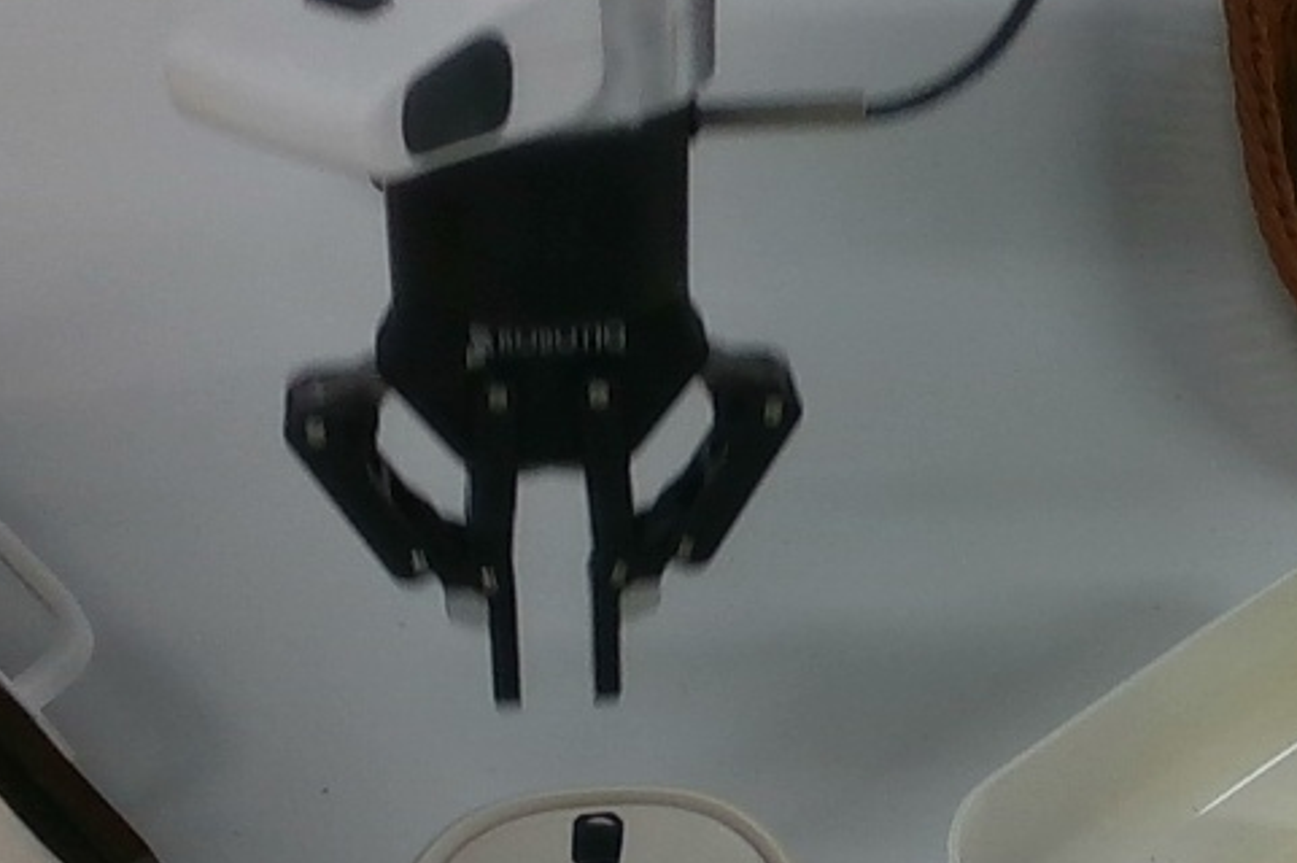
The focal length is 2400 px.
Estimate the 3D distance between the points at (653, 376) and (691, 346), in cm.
1.2
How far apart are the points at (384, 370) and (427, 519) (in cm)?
5.3
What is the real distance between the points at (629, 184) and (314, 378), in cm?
10.9
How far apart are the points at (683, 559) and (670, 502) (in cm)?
2.2
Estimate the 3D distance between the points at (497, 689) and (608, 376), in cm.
10.2
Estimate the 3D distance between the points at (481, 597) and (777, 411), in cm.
9.4
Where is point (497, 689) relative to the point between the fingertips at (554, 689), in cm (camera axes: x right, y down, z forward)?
-1.3, -0.1, -1.6
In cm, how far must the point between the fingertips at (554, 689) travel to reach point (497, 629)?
3.4
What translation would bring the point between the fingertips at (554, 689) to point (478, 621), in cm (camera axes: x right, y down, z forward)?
-1.7, -1.9, -2.4
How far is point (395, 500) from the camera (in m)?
0.622
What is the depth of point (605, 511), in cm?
62.8
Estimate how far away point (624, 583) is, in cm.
64.6
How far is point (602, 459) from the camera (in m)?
0.620
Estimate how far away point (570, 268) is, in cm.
57.0
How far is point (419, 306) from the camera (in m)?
0.598
